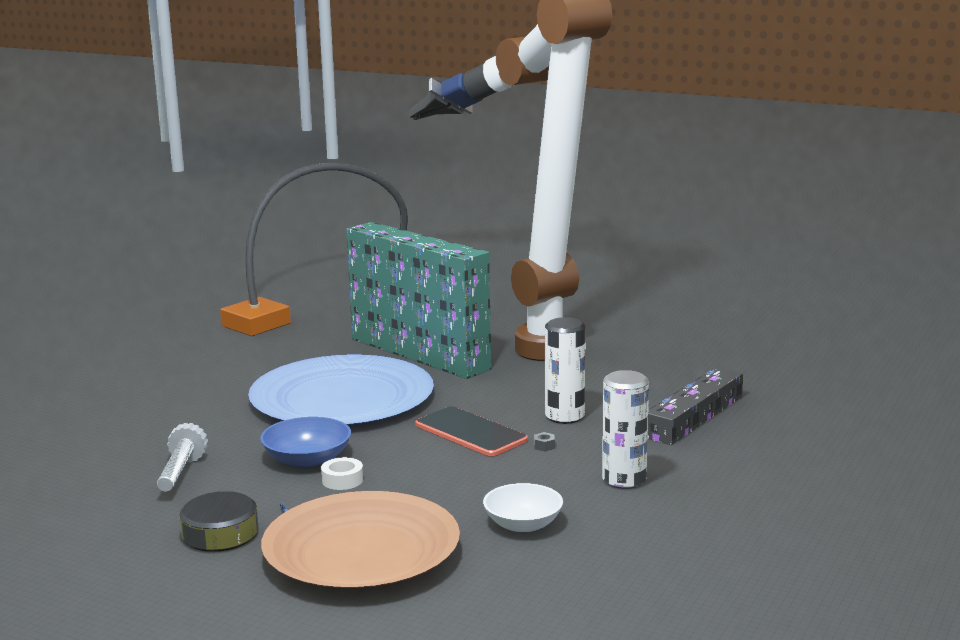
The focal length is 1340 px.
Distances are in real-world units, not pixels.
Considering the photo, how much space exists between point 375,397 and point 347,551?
0.43 meters

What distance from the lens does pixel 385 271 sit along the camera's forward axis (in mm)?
1998

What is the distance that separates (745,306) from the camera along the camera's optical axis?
7.258ft

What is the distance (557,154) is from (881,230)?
39.99 inches

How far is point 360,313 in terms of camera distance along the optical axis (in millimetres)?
2066

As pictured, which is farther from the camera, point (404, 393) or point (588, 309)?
point (588, 309)

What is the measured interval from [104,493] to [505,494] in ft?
1.59

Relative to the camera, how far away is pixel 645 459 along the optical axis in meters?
1.59

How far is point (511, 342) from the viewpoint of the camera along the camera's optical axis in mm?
2072

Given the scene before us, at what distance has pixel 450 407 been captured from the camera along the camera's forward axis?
181.4cm

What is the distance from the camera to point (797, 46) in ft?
12.80

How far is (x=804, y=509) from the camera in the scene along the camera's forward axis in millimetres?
1535

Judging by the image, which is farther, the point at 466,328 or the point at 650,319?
the point at 650,319

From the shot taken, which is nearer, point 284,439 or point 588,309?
point 284,439

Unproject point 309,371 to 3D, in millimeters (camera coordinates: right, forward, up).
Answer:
(-248, 1943, -75)

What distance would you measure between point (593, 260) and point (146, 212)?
3.326 feet

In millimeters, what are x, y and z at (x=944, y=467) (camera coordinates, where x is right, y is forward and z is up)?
(566, 1630, -180)
